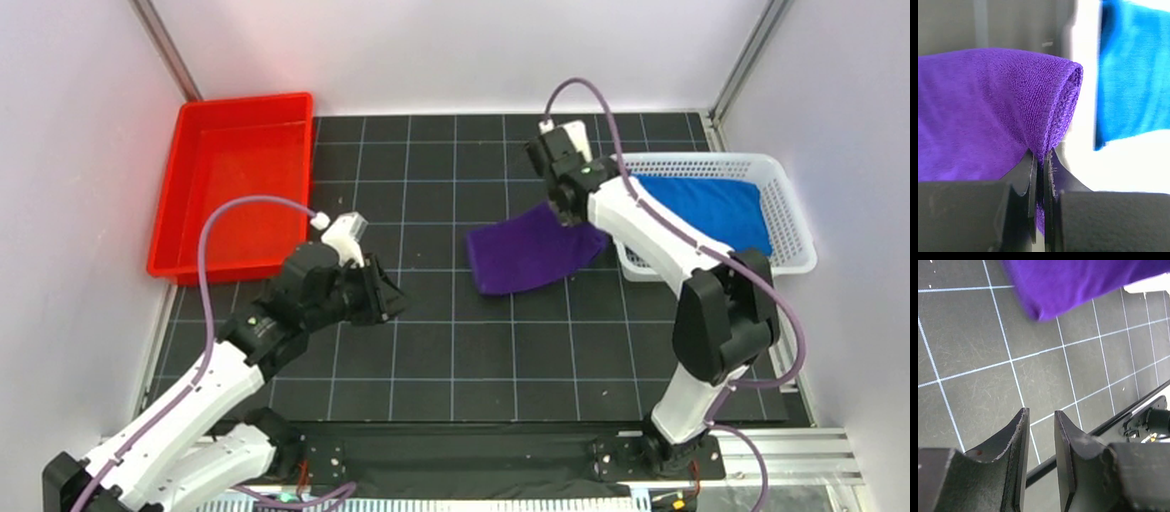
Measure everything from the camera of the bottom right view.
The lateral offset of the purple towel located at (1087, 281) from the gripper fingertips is 8.4 cm to the right.
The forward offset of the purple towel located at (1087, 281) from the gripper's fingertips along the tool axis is 31.4 cm.
